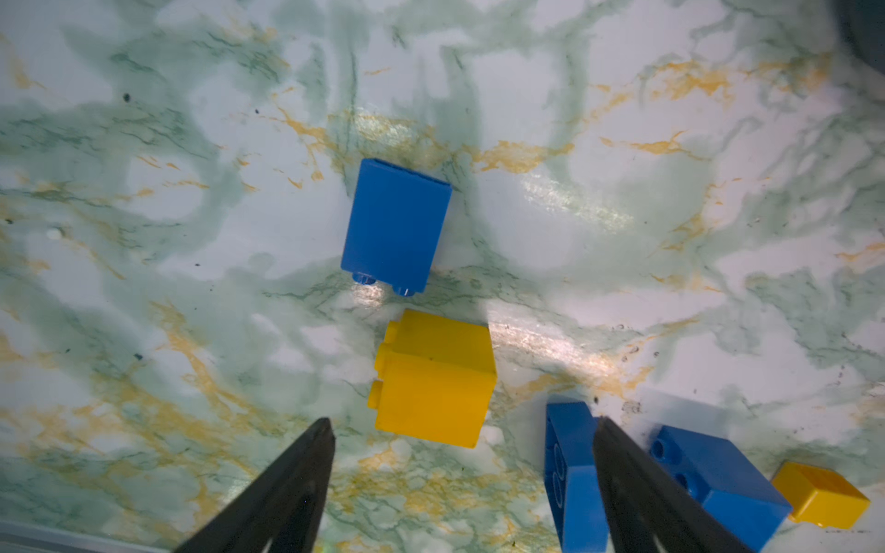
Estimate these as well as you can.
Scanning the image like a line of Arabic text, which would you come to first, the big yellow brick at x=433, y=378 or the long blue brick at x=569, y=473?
the long blue brick
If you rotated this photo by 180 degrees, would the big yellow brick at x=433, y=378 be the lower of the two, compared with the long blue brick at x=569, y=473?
yes
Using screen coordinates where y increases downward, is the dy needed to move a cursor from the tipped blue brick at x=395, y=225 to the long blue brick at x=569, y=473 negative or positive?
positive
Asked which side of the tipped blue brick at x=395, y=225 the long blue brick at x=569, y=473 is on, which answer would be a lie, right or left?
left
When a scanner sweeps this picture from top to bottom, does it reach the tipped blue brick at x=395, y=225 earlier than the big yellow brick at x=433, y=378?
yes
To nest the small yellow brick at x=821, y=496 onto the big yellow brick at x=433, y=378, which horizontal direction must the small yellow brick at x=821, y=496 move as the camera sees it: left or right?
left
